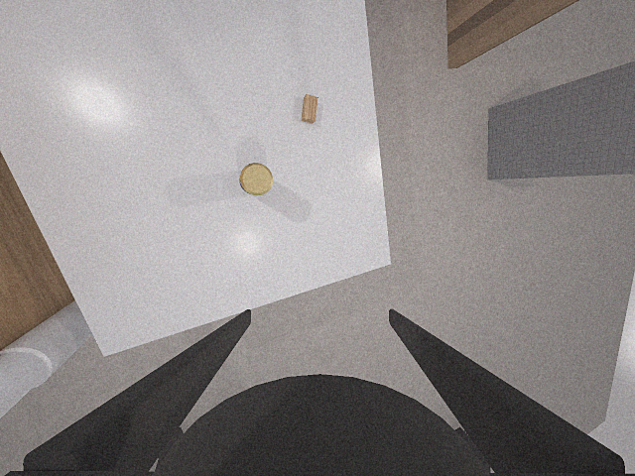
**how far between the spot at (315, 262) and the can located at (256, 178)
1) 27.9 centimetres 2) 41.0 centimetres**
1

**how far between the block located at (310, 108) and the spot at (419, 98)
1) 139.5 centimetres 2) 247.0 centimetres 3) 437.6 centimetres**
1

**how far between the spot at (433, 321) and the spot at (286, 84)
1) 209.3 centimetres 2) 437.4 centimetres**
1

**how far between the spot at (87, 16) and the spot at (389, 230)
1) 578.2 centimetres 2) 82.5 centimetres 3) 302.1 centimetres 4) 157.8 centimetres**
4

**What's the distance from my viewpoint to the block located at (310, 108)?
1) 16.8 centimetres 2) 48.9 centimetres 3) 83.4 centimetres 4) 28.6 centimetres**
2

**How far is the can located at (256, 178) from me, looking through this camera?
1) 37.7 centimetres 2) 79.9 centimetres**
1

**Where along the depth axis is the spot at (419, 98), counting from the camera?
1) 235.7 centimetres 2) 151.8 centimetres 3) 365.9 centimetres**
2

